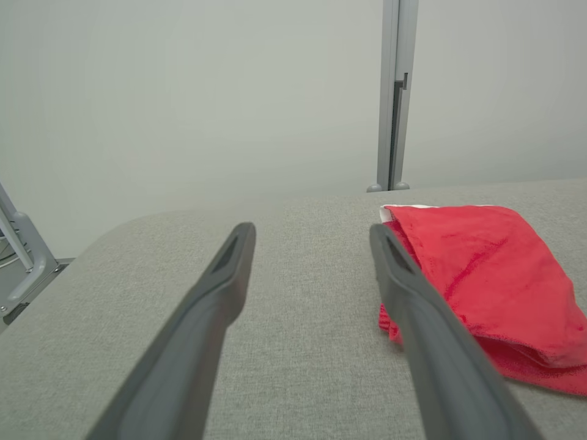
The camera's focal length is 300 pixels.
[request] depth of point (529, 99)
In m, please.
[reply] 0.626
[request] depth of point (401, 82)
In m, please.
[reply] 0.642
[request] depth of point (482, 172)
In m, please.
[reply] 0.733
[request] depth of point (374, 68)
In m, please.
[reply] 0.624
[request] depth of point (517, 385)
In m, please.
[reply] 0.194
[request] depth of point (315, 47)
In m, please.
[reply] 0.612
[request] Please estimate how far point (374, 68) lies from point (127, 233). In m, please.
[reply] 0.575
